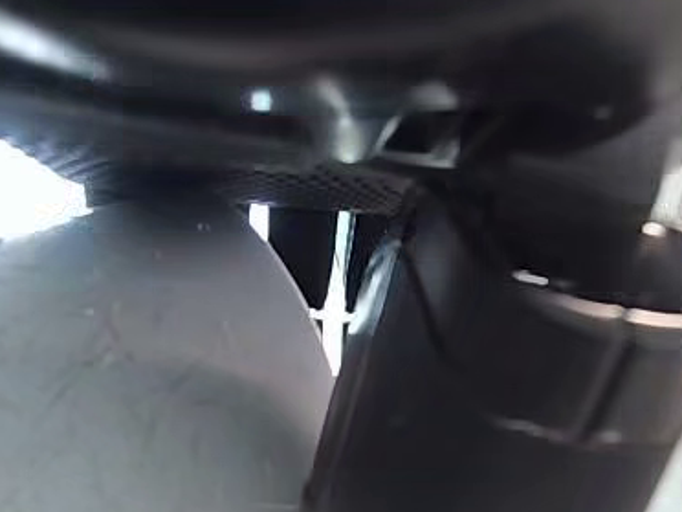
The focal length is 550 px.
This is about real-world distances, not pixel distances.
The distance from the point at (116, 441) to the point at (371, 391) is 0.035m.
The camera sees the point at (631, 197) at a depth of 0.076m.
The 3D distance between the point at (334, 501) and the point at (310, 336) comes to 0.027m.
Of the point at (310, 336) and the point at (371, 391), the more remote from the camera is the point at (310, 336).
The estimated depth of the point at (334, 501) from the camera is 0.065m.
